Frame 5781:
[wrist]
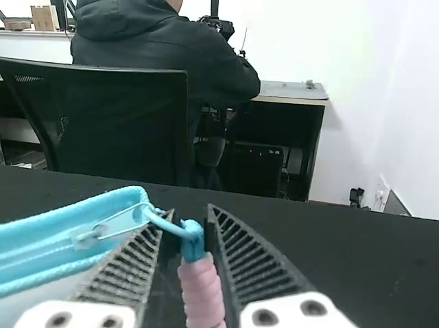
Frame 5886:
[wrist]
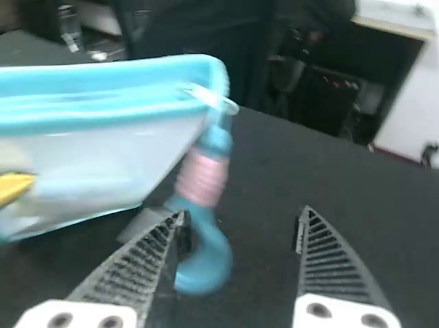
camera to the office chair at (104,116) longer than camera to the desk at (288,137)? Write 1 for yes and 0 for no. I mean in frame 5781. 0
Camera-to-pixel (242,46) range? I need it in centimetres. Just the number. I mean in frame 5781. 164.4
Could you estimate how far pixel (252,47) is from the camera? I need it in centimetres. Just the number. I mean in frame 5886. 70.8
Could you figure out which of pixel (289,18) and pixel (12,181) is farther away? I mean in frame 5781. pixel (289,18)
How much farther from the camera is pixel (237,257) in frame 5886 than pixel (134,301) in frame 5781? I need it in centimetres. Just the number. 19.6
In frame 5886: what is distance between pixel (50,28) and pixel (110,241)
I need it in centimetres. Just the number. 169.6
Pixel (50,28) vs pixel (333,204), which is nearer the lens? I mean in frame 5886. pixel (333,204)
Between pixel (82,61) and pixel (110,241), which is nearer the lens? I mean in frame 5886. pixel (110,241)
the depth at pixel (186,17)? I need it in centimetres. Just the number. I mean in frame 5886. 66.6
